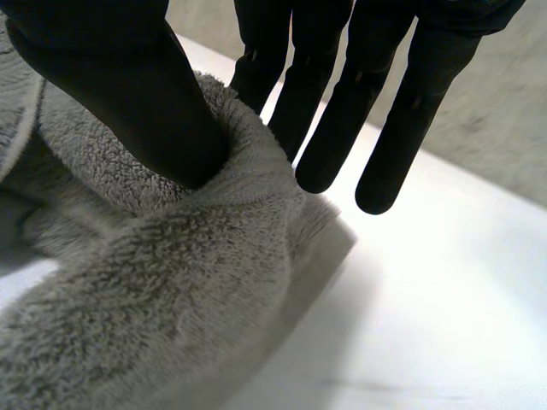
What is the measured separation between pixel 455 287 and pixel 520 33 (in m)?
0.422

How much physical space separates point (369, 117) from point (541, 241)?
0.336 meters

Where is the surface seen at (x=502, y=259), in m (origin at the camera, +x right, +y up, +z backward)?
(0.218, -0.053, -0.312)

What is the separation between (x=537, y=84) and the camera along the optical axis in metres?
0.472

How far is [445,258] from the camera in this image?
287 millimetres

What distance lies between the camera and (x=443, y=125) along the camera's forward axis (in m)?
0.555

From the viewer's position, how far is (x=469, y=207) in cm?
40.8

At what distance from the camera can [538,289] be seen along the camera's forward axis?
28.2 centimetres

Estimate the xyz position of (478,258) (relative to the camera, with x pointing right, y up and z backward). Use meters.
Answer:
(0.187, -0.051, -0.301)

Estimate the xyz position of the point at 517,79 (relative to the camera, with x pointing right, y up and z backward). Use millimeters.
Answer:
(358, 179, -482)

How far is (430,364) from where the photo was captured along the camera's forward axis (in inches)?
7.55

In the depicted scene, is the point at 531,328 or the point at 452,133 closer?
the point at 531,328

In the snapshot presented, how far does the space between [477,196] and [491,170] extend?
111 mm

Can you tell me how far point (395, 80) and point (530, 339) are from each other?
46.3 centimetres

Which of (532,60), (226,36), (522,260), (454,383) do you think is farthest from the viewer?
(226,36)

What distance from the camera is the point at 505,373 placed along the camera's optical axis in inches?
7.83

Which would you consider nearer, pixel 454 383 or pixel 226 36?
pixel 454 383

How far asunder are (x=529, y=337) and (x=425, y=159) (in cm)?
35.8

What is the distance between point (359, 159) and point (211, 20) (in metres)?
0.516

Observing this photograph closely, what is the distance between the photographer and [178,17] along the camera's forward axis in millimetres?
796

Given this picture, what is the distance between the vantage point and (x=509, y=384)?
193 mm

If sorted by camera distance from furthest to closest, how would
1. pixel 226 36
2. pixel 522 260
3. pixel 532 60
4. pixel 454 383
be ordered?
1. pixel 226 36
2. pixel 532 60
3. pixel 522 260
4. pixel 454 383
